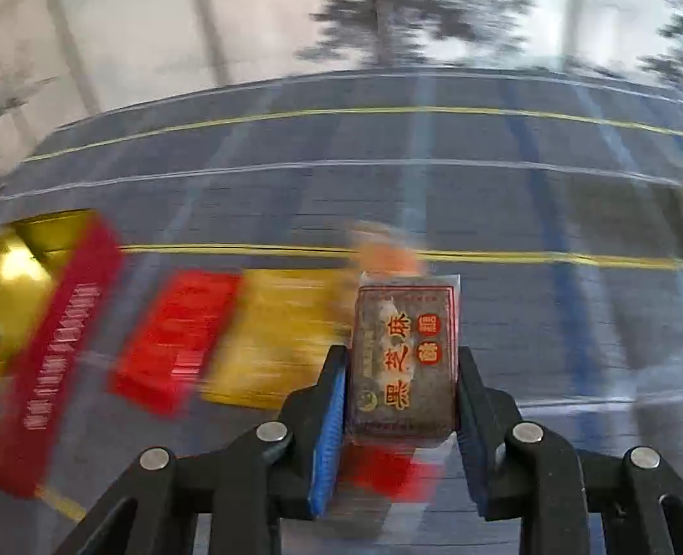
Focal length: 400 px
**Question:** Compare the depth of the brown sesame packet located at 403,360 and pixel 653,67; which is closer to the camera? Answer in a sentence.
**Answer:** Of the brown sesame packet located at 403,360 and pixel 653,67, the shallower in depth is the brown sesame packet located at 403,360.

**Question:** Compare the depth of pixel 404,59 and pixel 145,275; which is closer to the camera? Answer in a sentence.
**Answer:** Of pixel 404,59 and pixel 145,275, the shallower in depth is pixel 145,275.

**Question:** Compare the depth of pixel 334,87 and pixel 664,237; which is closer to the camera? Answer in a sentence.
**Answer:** Of pixel 334,87 and pixel 664,237, the shallower in depth is pixel 664,237.

